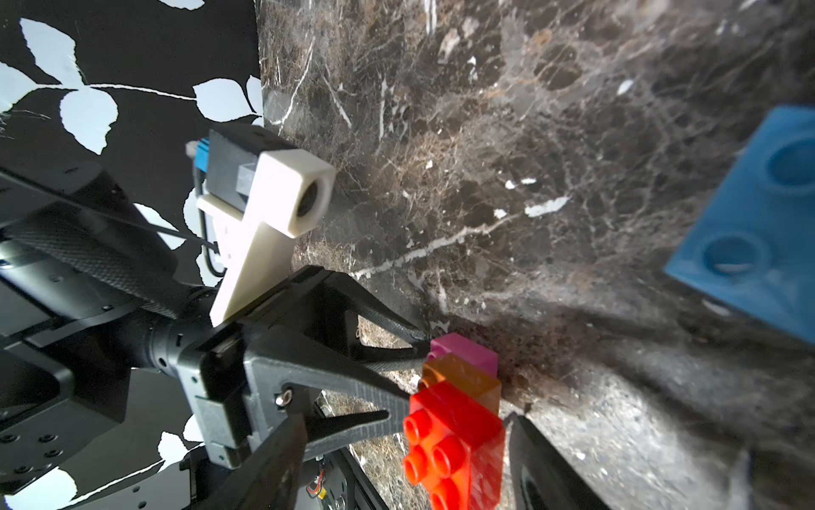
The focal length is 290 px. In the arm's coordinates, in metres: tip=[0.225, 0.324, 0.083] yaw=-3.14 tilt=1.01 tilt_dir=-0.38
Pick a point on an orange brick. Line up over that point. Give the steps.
Orange brick: pixel (448, 367)
Spot straight below the gripper: (458, 400)
Error right in the picture ~ -0.017 m
Error up in the picture ~ 0.002 m
Picture right, in the arm's axes = (cos(yaw), sin(yaw)) = (cos(-3.14), sin(-3.14)) = (-1.000, -0.002)
Picture up, in the arm's axes = (-sin(yaw), cos(yaw)) = (0.002, -1.000)
Move = error right * picture right + error up * picture up = -0.017 * (-1.000, -0.002) + 0.002 * (0.002, -1.000) = (0.017, -0.002) m
New position = tip + move = (0.225, 0.324) + (0.017, -0.002) = (0.242, 0.322) m
Length of the move = sqrt(0.017**2 + (-0.002)**2) = 0.017 m
Already lined up (within 0.02 m)? 0.017 < 0.02, so yes
